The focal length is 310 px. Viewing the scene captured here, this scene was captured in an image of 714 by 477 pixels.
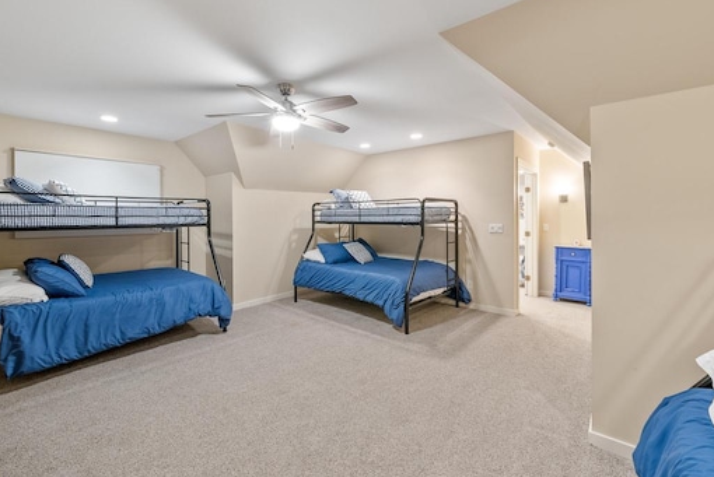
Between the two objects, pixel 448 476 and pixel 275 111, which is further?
pixel 275 111

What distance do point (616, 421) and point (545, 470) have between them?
1.65 feet

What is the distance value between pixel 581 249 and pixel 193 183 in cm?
548

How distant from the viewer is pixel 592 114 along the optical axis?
1773 mm

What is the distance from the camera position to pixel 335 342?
3194 mm

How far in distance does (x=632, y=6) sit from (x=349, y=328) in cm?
324

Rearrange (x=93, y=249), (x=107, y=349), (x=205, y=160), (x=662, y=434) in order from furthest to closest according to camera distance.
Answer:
(x=205, y=160), (x=93, y=249), (x=107, y=349), (x=662, y=434)

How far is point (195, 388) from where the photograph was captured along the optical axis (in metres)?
2.28

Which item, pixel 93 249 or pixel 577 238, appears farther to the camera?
pixel 577 238

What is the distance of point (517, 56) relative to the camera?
1.78 m

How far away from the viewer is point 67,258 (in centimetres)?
272

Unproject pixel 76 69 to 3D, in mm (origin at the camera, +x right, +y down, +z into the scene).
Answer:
(-2010, -1209, 2000)

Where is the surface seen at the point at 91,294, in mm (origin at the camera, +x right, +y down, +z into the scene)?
(-2253, 463, 2500)

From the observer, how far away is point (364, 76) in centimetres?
229

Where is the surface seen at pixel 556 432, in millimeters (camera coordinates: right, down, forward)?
(1122, 1104, 1975)

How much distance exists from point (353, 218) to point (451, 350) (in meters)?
2.12

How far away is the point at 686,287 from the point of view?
5.37 ft

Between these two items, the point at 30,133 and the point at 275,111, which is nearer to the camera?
the point at 275,111

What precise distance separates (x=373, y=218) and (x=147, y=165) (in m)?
3.00

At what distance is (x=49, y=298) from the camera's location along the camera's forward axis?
2.29 meters

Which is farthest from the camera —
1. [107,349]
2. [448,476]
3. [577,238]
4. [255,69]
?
[577,238]

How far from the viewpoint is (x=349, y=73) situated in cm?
222

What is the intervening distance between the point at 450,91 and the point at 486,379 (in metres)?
2.31
